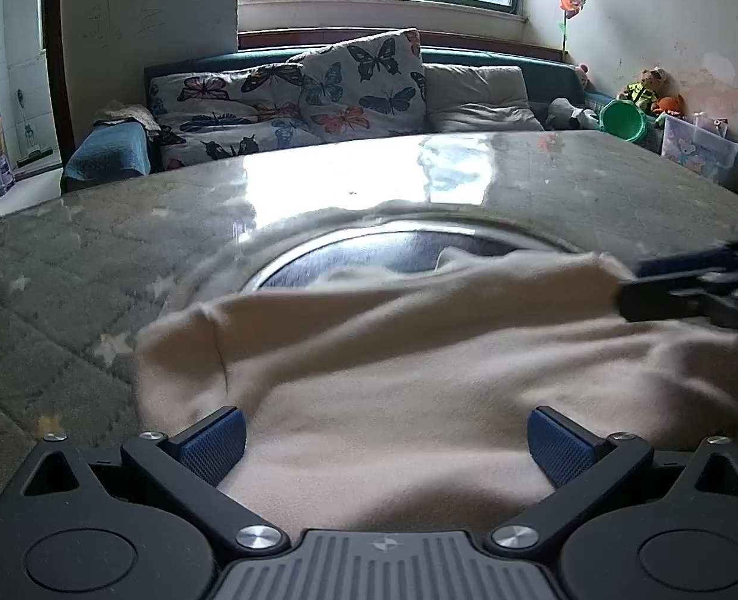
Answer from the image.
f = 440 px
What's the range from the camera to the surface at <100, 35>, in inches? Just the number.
53.4

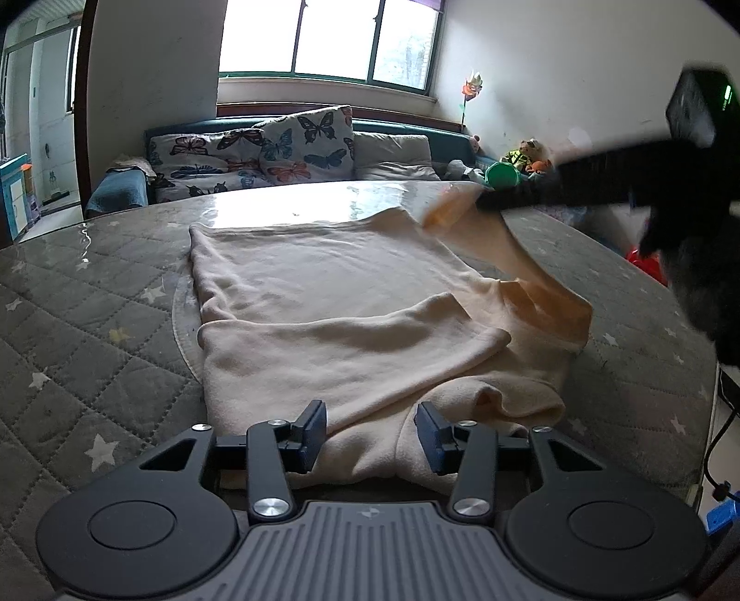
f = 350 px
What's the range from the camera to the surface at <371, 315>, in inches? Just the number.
10.9

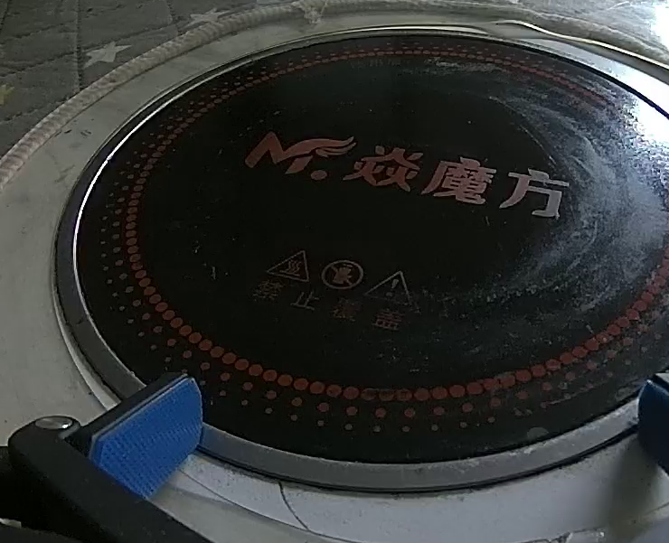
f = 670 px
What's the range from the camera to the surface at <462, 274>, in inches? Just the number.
8.0

